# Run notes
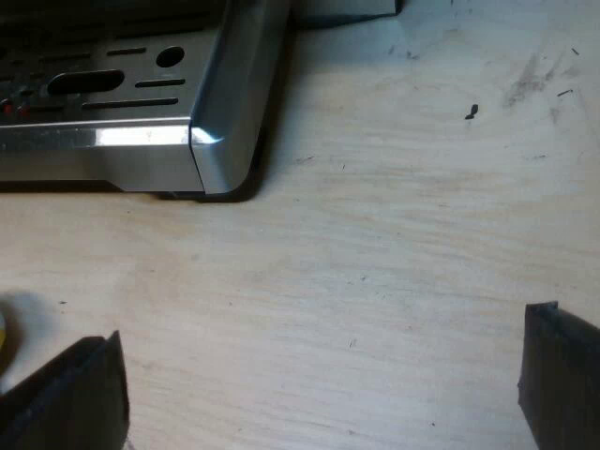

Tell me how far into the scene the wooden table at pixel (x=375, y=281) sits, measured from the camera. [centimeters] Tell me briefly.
The wooden table at pixel (x=375, y=281) sits about 31.5 cm away.
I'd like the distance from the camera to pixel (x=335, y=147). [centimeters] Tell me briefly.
37.3 cm, roughly.
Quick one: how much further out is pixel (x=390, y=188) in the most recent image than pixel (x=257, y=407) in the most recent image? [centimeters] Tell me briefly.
That's about 5.4 cm.
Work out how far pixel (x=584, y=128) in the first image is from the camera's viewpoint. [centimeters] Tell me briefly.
33.8 cm, roughly.
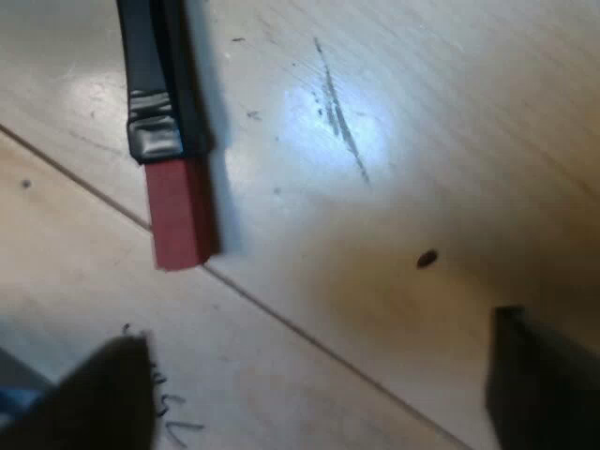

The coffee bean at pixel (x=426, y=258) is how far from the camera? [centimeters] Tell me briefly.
25.5 cm, roughly.
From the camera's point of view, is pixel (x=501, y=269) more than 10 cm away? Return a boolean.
true
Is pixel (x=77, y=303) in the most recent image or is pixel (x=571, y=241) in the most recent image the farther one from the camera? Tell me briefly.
It's pixel (x=77, y=303) in the most recent image.
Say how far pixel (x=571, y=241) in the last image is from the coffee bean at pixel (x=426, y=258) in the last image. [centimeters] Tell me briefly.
About 6.0 cm.
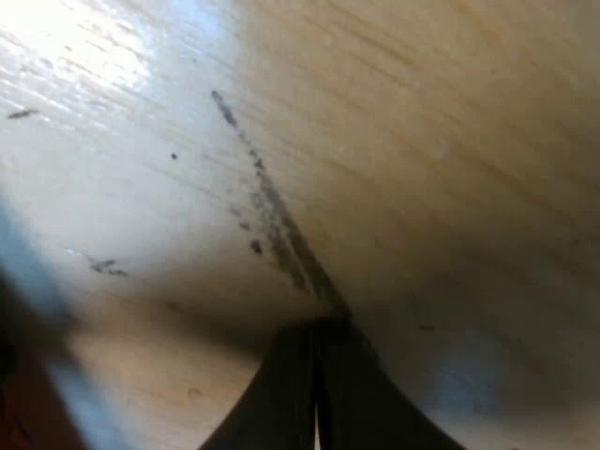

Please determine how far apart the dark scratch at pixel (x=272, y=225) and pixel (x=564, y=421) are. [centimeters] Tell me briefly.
Estimated: 7.8 cm.
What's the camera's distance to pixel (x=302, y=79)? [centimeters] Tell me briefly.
9.4 cm from the camera.
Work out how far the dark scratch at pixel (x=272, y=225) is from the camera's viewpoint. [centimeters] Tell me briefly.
About 10.6 cm from the camera.
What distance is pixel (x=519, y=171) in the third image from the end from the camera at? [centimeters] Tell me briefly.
Depth: 33.2 cm.
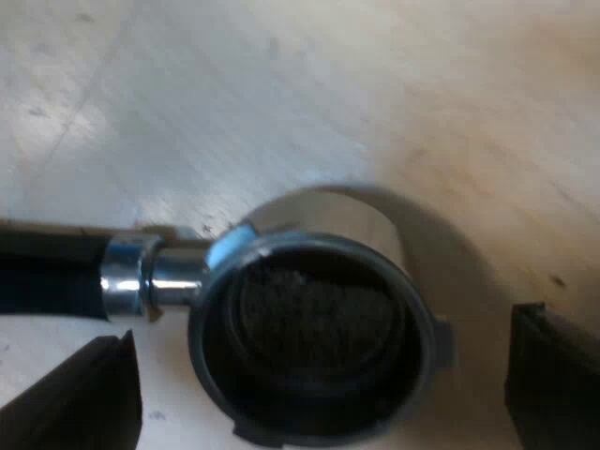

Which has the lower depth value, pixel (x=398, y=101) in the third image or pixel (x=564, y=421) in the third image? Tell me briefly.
I'd say pixel (x=398, y=101) in the third image.
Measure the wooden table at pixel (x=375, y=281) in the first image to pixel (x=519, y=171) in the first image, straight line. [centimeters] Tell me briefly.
About 10.7 cm, straight-line.
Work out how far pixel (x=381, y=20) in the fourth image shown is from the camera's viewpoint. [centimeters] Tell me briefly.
Roughly 16.4 cm.
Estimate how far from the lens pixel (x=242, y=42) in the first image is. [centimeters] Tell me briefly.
About 36.5 cm.
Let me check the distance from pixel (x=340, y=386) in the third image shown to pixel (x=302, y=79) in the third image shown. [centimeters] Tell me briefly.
Best guess: 4.9 cm.
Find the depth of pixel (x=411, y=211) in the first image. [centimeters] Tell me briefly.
About 33.4 cm from the camera.
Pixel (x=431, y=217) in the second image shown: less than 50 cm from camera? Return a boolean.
true
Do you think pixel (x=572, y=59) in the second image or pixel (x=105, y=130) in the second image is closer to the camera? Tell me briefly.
Pixel (x=572, y=59) in the second image is closest.
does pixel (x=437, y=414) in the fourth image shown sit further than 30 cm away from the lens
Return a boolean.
false
